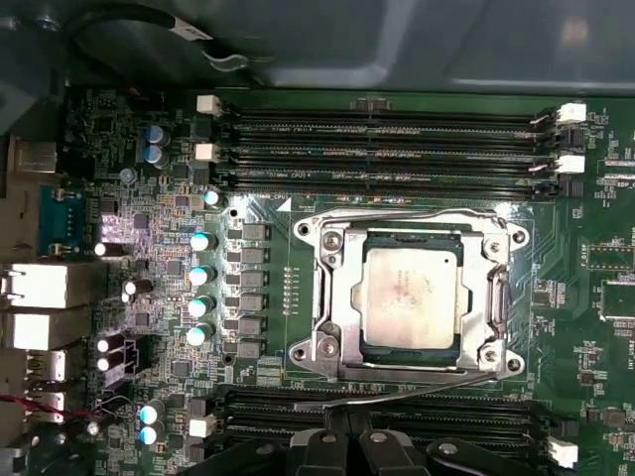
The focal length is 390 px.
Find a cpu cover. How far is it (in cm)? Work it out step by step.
Location: (337, 297)
Opposite edges: (314, 293), (506, 297)
Span in the image = √((506 − 314)² + (297 − 293)²) = 192 px
True span ≈ 8.2 cm
Depth = focal length × true span / span in the image = 390 × 8.2 / 192 = 16.7 cm
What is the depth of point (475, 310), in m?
0.17
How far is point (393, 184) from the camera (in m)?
0.17
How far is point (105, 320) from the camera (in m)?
0.18
